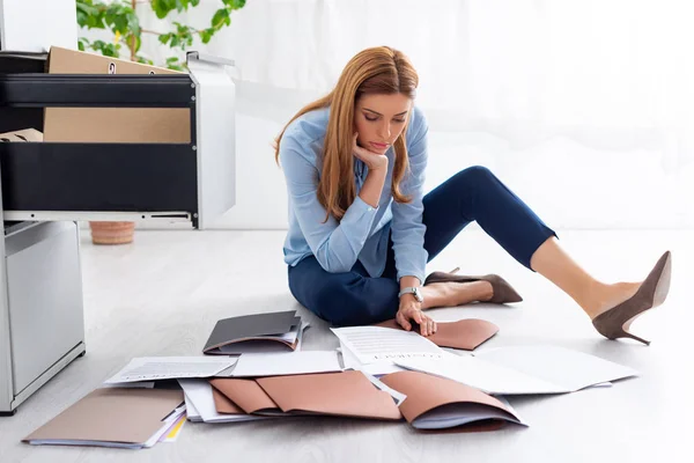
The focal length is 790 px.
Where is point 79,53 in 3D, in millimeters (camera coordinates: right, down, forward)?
(-573, -380, 1689)

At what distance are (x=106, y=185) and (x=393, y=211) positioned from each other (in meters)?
0.92

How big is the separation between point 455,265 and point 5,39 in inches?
74.1

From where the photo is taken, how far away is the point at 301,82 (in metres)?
3.79

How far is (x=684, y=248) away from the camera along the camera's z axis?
3.45m

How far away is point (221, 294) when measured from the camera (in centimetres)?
255

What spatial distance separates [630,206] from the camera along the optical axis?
3.97 metres

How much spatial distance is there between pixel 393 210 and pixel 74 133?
93cm

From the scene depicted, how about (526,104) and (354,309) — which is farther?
(526,104)

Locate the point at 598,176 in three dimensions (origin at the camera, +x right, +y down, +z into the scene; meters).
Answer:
(1.26, -0.27, 3.95)

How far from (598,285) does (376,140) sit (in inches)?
26.8

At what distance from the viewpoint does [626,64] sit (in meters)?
3.84

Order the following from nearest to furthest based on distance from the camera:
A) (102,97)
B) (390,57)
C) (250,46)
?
(102,97), (390,57), (250,46)

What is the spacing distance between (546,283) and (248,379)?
141 cm

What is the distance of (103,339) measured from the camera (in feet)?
6.73

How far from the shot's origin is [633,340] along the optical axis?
2.05 m

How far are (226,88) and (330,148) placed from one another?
415 mm

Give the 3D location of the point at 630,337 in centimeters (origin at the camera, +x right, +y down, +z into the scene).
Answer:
(72, 27, 201)

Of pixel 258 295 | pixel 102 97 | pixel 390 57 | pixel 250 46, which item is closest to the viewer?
pixel 102 97

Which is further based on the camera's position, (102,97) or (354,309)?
(354,309)

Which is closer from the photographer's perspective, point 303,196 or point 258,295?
point 303,196

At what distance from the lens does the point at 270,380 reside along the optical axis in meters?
1.58

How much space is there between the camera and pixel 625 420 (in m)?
1.50
